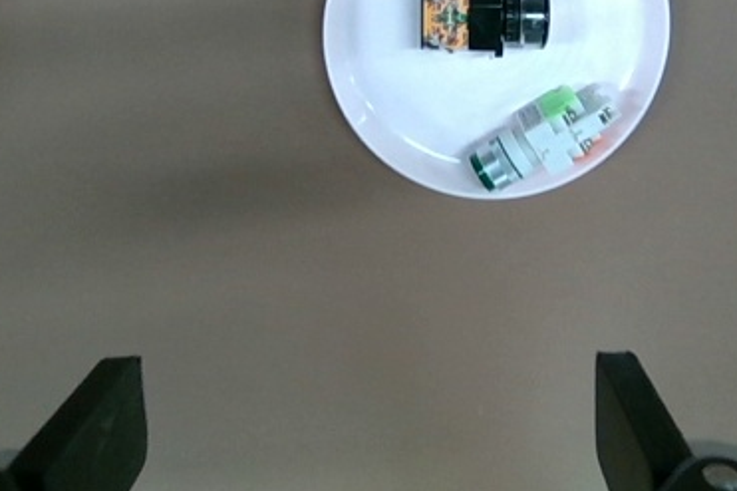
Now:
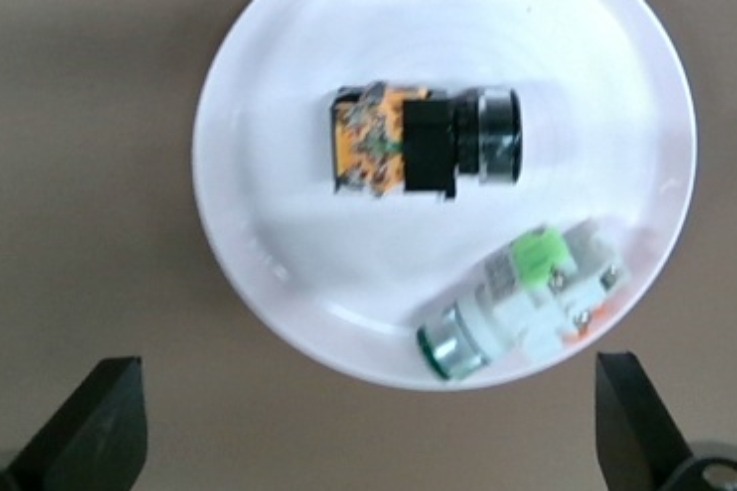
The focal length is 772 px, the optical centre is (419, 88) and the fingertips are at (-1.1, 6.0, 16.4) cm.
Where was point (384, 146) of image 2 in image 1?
[456, 17]
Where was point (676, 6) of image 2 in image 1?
out of view
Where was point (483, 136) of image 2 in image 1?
[523, 13]
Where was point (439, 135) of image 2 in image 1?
[493, 12]
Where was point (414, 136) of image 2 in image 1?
[476, 11]
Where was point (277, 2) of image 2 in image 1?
out of view
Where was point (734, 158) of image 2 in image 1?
[699, 43]
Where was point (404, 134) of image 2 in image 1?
[469, 10]
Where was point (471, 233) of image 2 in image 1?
[511, 89]
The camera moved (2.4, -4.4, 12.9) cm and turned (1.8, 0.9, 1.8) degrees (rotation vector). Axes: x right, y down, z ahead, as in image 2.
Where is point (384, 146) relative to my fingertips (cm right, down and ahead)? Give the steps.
Match in image 1: (456, 17)
Lens distortion: small
With the camera's turn undone = (456, 17) rotated by (-1.8, -0.9, -1.8) degrees = (442, 40)
Disparity in y = 40 - 146 = -106 px
Pixels from centre = 40 - 88 = -48 px
Depth = (focal length × move down - pixels from centre × move ahead) / disparity = (772 × (-4.4) - (-48) × 12.9) / (-106) = (-3396.8 - (-619.2)) / (-106) = -2777.6 / (-106) = 26.2 cm
Right of the camera = (x - centre x) × depth / focal length = (384 - 419) × 26.2 / 772 = -1.2 cm
Down from the camera = (y - centre y) × depth / focal length = (146 - 88) × 26.2 / 772 = 2.0 cm
From the fingertips = (right, down, depth) - fingertips = (-1.2, 2.0, 26.2) - (-1.1, 6.0, 16.4) = (-0.1, -4.0, 9.8) cm
Would the fingertips close on that exact spot? no
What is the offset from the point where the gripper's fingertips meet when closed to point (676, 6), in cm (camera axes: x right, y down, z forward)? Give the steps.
Match in image 1: out of view, so can't triangulate
Estimated depth ≈ 29.0 cm
Right of the camera = (x - centre x) × depth / focal length = (676 - 419) × 29.0 / 772 = 9.7 cm
Down from the camera = (y - centre y) × depth / focal length = (6 - 88) × 29.0 / 772 = -3.1 cm
From the fingertips = (right, down, depth) - fingertips = (9.7, -3.1, 29.0) - (-1.1, 6.0, 16.4) = (10.8, -9.1, 12.6) cm
Would the fingertips close on that exact spot? no
